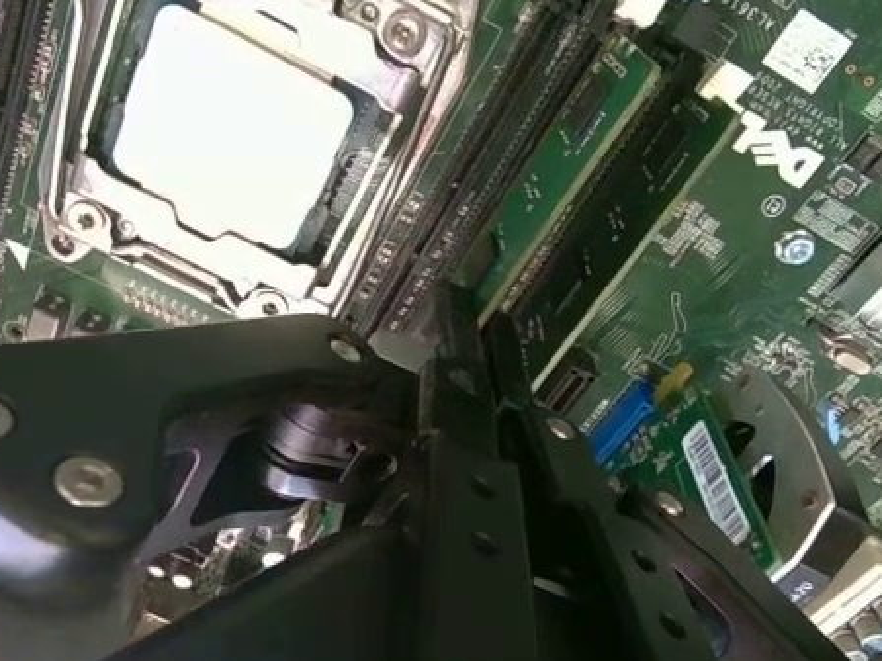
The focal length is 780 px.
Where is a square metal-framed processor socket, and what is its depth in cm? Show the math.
Pixel: (259, 90)
Opposite edges: (65, 70), (425, 151)
Apparent size = √((425 - 65)² + (151 - 70)²) = 369 px
True size ≈ 7.7 cm
Depth = focal length · true size / apparent size = 780 · 7.7 / 369 = 16.3 cm
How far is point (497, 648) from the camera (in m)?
0.07
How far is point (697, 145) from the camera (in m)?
0.14
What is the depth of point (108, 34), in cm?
15.5
